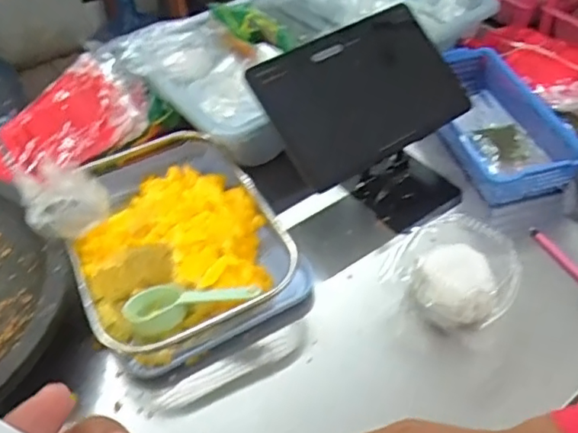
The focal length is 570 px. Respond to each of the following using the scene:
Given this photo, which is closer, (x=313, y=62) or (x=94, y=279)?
(x=94, y=279)

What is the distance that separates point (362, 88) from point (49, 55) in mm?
1947

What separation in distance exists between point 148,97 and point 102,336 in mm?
342

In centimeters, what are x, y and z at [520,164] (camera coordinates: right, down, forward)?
(28.7, -6.5, 71.2)

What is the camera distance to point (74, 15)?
215.4cm

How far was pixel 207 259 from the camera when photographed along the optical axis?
60.8cm

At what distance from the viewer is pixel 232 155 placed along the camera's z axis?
711 millimetres

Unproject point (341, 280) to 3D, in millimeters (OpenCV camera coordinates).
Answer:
(58, 71, 632)

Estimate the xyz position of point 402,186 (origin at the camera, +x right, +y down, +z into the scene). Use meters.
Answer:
(0.142, -0.038, 0.720)

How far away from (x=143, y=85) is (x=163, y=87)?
28 millimetres

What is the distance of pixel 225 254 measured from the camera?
61.3 cm

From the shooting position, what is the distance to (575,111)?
765mm

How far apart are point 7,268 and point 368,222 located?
40.1 centimetres

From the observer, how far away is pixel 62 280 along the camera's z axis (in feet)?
1.833

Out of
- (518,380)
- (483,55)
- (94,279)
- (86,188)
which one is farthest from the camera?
(483,55)

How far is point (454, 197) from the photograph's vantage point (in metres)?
0.711

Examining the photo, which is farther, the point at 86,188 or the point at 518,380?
the point at 86,188

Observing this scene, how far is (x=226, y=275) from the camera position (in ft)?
1.975

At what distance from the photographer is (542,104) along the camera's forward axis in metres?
0.767

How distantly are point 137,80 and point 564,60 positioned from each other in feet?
1.963

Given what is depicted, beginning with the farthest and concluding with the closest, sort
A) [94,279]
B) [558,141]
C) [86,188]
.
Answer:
[558,141]
[86,188]
[94,279]

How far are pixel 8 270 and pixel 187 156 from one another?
10.85 inches

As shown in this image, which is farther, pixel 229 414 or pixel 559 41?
pixel 559 41
